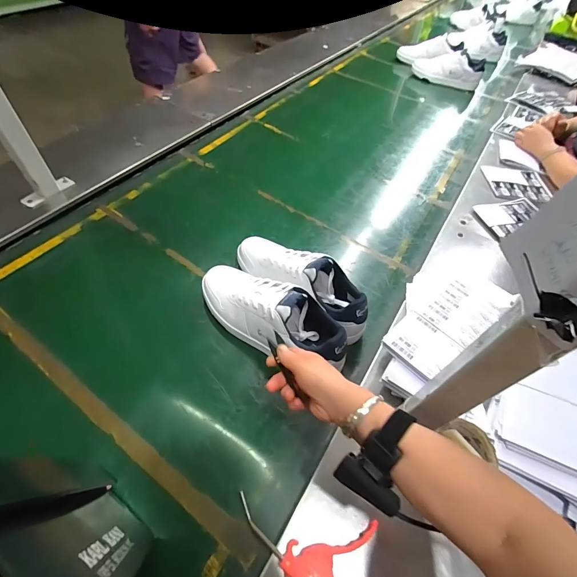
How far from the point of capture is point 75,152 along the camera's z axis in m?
0.83

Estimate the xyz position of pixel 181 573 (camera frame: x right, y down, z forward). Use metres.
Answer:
(-0.132, 0.350, 0.405)

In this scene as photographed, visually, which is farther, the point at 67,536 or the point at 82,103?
the point at 82,103

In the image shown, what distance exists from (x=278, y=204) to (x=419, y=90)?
1.04 meters

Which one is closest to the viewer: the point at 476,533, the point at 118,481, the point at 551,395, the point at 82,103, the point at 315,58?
the point at 476,533

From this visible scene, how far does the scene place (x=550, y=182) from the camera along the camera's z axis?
93.5 cm

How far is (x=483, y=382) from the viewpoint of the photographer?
0.33 meters

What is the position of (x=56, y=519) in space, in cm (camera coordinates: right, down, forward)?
(-27.5, 27.3, 39.1)

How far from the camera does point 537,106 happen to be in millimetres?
1242

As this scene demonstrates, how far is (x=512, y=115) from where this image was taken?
120.7 cm

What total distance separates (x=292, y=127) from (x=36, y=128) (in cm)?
140.2

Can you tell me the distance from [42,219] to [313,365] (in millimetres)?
719

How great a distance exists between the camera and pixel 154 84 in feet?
5.86

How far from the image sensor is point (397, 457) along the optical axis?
319 mm

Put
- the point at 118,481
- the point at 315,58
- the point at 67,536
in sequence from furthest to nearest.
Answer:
1. the point at 315,58
2. the point at 118,481
3. the point at 67,536

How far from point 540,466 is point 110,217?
0.92 metres

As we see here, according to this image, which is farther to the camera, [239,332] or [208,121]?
[208,121]

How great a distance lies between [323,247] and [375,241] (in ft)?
0.42

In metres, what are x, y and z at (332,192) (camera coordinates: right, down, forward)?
(0.121, -0.261, 0.902)

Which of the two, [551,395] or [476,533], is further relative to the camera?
[551,395]

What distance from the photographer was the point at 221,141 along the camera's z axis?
99.0 centimetres

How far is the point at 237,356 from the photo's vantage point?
1.927 feet

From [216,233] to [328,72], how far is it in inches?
39.81
